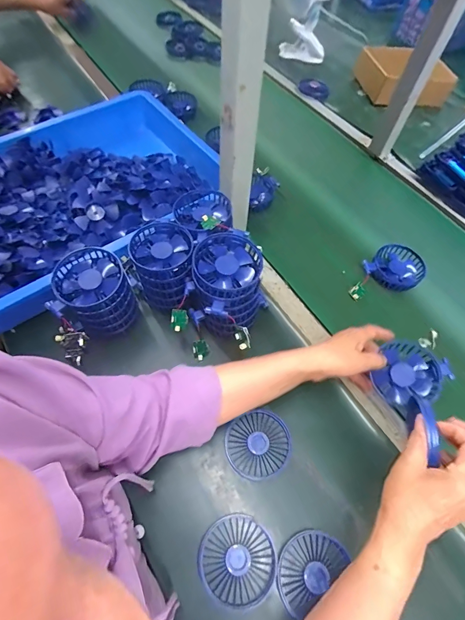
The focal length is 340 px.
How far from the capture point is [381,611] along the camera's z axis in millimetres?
304

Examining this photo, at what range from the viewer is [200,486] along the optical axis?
0.446 m

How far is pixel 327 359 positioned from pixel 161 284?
249 mm

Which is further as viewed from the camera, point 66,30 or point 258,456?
point 66,30

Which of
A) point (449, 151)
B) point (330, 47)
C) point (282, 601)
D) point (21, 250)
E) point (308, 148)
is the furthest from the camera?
point (330, 47)

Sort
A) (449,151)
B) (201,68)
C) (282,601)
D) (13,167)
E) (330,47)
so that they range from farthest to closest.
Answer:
(330,47) → (201,68) → (449,151) → (13,167) → (282,601)

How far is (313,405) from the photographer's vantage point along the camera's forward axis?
1.728 ft

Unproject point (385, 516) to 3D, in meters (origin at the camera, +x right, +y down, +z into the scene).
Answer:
(0.145, 0.195, 0.325)

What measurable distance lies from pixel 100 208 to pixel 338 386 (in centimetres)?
48.8

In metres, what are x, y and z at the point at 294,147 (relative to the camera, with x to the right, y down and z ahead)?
(0.151, -0.397, 0.816)

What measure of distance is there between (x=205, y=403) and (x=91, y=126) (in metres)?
0.627

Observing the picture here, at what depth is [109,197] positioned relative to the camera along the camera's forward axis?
0.579 m

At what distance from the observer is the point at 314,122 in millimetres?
763

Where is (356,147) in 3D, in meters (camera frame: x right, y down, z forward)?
(0.296, -0.390, 0.802)

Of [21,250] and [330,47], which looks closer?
[21,250]

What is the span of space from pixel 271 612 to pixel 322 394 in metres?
0.265

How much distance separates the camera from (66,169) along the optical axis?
2.052 ft

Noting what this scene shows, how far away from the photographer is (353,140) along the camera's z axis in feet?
2.618

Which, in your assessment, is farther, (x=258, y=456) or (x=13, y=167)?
(x=13, y=167)

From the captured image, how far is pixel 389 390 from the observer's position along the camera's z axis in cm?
46.9

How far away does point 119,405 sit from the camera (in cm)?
33.0

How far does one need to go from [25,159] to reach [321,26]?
913mm

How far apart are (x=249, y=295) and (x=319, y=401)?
0.682 feet
